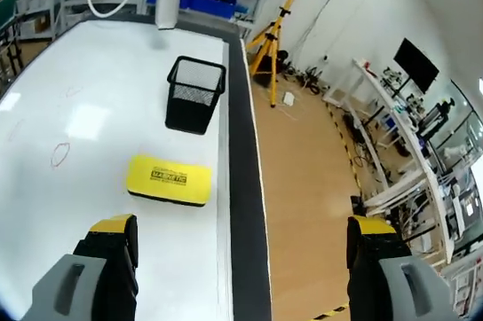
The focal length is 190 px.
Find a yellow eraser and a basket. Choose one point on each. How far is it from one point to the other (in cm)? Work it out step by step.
Yellow eraser: at (154, 178), depth: about 20.8 cm
Basket: at (183, 105), depth: about 26.0 cm
Gap in the image plane: about 10.0 cm
Depth gap = 26.0 - 20.8 = 5.2 cm
Straight-line distance = sqrt(gap in the image plane^2 + depth gap^2) = sqrt(10.0^2 + 5.2^2) = 11.3 cm
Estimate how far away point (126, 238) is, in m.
0.074
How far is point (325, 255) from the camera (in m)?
1.039
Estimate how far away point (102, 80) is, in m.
0.295
